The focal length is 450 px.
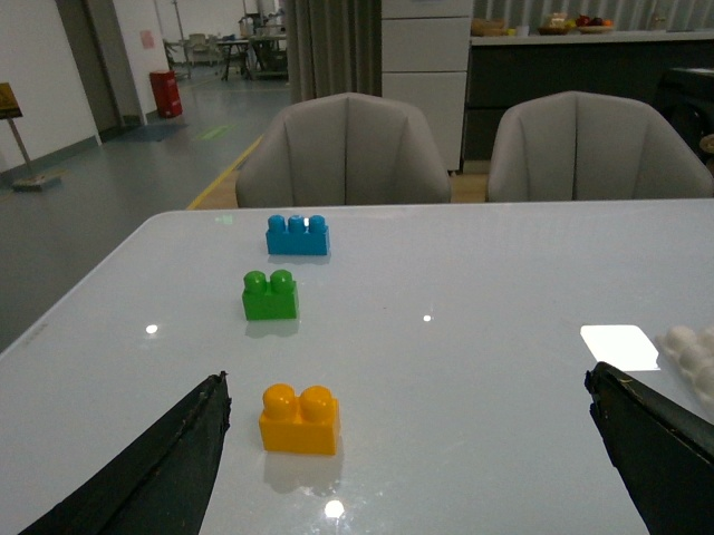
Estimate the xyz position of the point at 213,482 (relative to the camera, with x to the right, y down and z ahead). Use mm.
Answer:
(-30, 43, 92)

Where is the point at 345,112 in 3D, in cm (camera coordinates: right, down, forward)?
(-2.6, -36.5, 100.0)

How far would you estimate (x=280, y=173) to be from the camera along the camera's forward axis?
1.026 metres

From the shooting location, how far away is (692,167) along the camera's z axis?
936mm

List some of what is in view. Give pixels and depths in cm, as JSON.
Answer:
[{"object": "yellow block", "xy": [299, 419], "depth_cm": 36.9}]

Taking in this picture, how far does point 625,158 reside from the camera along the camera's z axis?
1005 mm

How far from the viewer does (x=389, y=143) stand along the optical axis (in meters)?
1.000

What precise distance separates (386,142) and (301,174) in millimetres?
211

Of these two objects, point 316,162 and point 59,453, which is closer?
point 59,453

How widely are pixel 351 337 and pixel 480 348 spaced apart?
14.8 cm

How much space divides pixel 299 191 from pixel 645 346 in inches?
30.80

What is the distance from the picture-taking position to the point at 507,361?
48.0cm

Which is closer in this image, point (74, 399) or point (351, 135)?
point (74, 399)

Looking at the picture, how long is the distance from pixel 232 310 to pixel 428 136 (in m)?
0.634

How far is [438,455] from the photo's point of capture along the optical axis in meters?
0.381

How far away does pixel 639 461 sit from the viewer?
3.30 inches

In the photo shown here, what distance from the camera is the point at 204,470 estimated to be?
8.7cm

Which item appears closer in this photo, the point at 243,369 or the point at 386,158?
the point at 243,369
